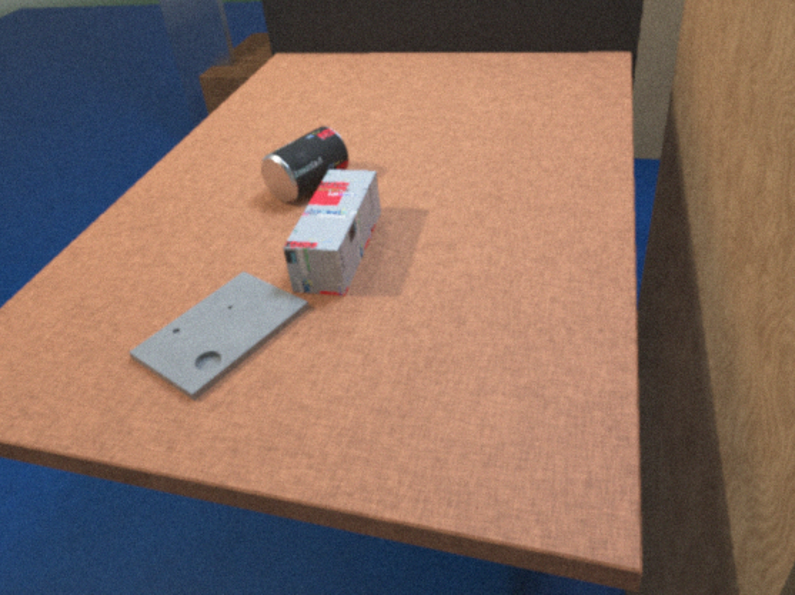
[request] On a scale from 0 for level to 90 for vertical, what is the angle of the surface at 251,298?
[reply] 0°
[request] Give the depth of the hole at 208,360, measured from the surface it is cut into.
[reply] 0.8 cm
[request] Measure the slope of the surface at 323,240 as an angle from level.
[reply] 0°
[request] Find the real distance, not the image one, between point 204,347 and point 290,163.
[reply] 30.5 cm
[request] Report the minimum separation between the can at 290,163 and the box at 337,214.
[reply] 4.3 cm
